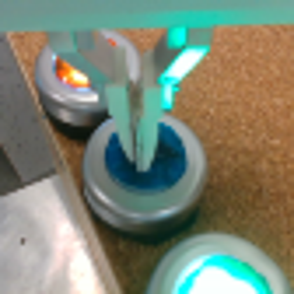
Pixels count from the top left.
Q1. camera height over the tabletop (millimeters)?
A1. Around 205mm.

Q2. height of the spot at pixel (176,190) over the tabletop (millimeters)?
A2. Around 38mm.

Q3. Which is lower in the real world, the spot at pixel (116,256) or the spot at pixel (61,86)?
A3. The spot at pixel (116,256).

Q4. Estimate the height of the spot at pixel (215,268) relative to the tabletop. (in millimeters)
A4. Around 43mm.

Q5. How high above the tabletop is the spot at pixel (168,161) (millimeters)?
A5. Around 44mm.

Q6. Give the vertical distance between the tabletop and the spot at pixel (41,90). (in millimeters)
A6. Around 33mm.

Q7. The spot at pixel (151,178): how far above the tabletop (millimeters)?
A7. Around 44mm.

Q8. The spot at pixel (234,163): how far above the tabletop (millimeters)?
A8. Around 0mm.

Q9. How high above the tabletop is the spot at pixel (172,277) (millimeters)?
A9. Around 36mm.

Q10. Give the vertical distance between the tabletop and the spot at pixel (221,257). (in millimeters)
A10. Around 42mm.

